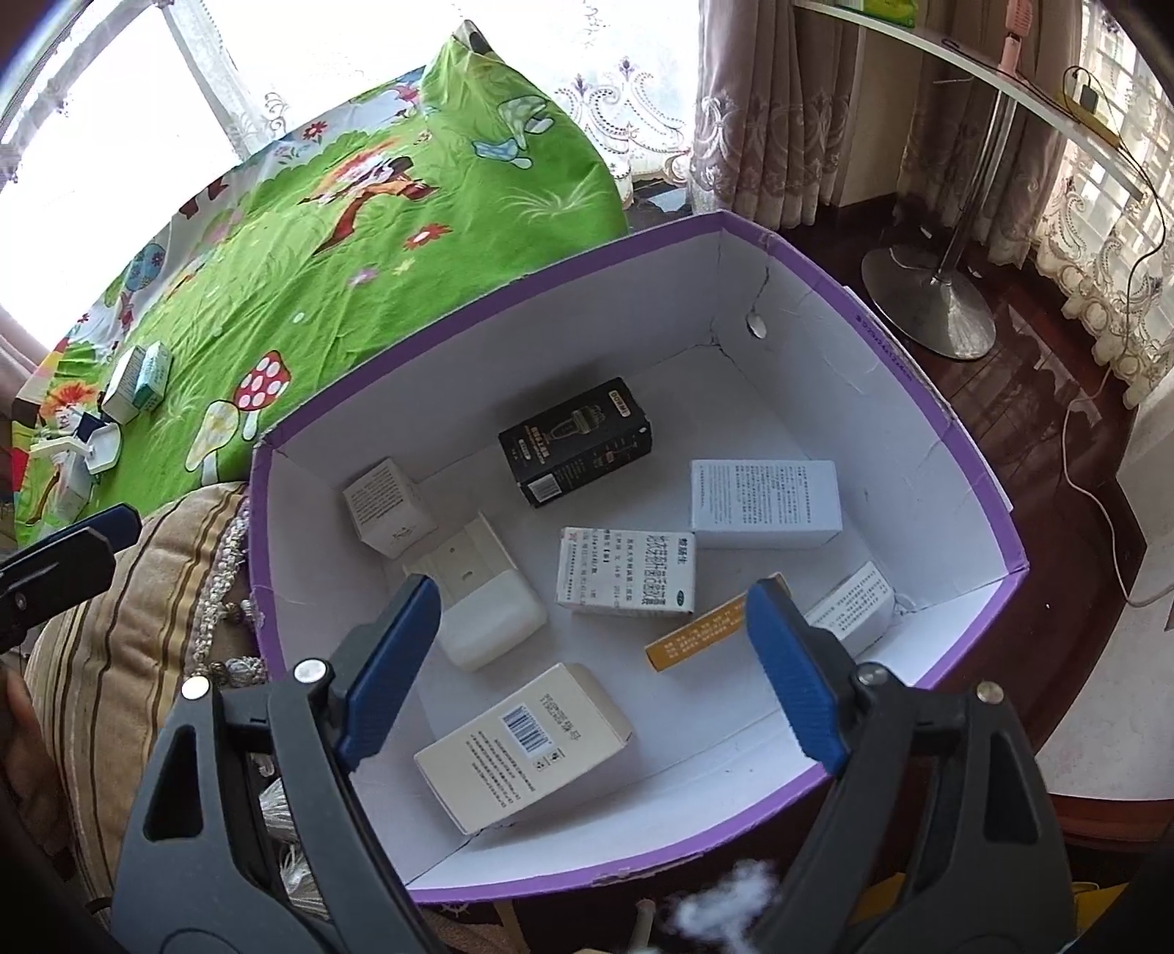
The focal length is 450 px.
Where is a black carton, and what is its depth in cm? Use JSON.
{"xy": [577, 442], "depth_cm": 25.5}
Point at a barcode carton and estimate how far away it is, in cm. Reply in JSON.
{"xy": [560, 723], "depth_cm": 17.8}
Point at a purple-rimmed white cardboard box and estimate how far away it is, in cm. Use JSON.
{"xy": [654, 310], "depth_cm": 26.8}
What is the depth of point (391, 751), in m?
0.18
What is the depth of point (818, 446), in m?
0.25
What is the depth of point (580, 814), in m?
0.18
